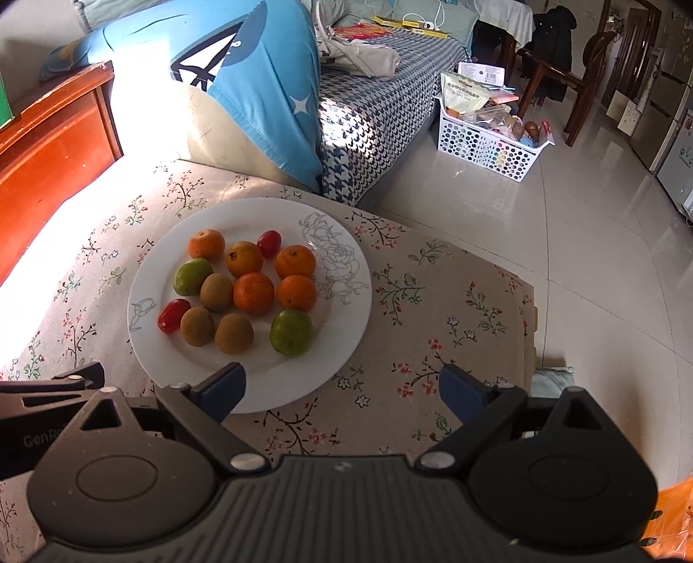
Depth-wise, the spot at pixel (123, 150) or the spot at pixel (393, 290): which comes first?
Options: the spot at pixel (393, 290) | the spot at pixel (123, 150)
the spot at pixel (393, 290)
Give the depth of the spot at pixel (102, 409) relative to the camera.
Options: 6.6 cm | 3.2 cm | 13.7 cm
6.6 cm
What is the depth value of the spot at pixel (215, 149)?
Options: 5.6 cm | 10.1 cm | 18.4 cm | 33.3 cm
33.3 cm
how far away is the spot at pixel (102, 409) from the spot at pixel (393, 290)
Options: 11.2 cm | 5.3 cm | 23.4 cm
23.4 cm
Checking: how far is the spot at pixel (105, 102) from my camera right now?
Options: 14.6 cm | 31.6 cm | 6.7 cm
31.6 cm
